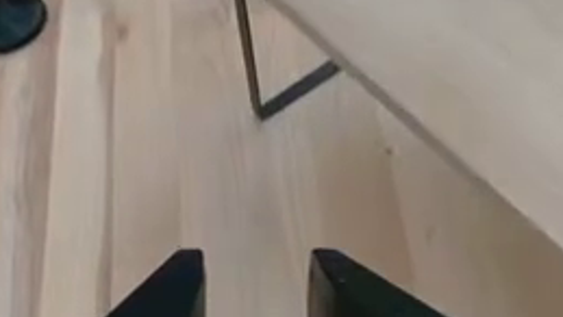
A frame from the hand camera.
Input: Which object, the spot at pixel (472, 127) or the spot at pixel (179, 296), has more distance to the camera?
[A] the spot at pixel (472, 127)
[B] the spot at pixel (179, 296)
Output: [A]
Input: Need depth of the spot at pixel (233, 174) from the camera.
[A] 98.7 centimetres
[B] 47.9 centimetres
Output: [B]
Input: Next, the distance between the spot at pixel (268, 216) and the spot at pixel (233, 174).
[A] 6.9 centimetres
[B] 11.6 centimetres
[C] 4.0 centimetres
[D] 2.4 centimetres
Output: [C]
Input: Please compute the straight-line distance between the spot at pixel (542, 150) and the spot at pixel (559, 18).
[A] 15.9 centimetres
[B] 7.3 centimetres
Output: [B]
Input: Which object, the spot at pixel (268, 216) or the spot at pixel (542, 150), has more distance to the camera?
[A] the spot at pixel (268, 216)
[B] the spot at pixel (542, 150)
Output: [A]
